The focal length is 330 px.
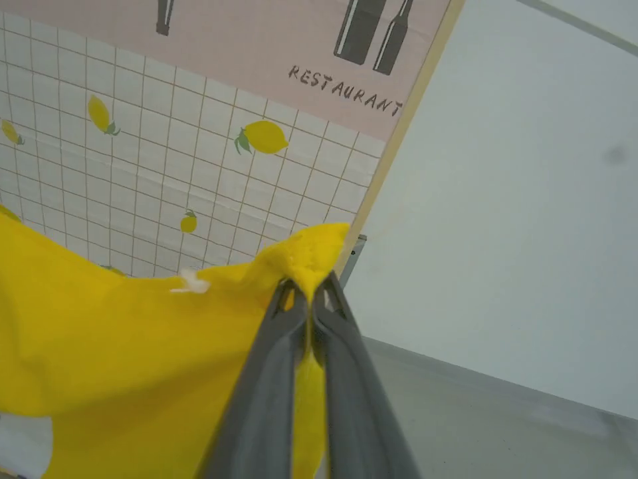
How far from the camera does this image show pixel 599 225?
71.4cm

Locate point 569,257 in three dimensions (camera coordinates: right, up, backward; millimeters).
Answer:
(553, -40, -751)

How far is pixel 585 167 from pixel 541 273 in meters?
0.244

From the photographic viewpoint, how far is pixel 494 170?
67.2 centimetres

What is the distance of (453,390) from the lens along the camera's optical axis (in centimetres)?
92.8

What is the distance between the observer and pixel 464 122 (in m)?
0.633

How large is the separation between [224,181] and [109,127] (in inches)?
8.08

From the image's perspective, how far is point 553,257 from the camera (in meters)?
0.753

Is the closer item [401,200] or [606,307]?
[401,200]

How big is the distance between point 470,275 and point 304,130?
52.6cm

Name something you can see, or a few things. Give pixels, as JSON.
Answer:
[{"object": "garment", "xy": [72, 320]}]

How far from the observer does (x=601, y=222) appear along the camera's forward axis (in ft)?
2.331

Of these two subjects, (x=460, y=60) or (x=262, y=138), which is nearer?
(x=262, y=138)

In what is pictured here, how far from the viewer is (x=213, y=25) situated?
44.2cm

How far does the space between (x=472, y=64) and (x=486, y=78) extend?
1.40 inches

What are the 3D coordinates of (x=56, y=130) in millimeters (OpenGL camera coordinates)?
(-438, 183, -515)

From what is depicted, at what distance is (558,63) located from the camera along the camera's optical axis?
1.917 feet

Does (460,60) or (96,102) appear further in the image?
(460,60)
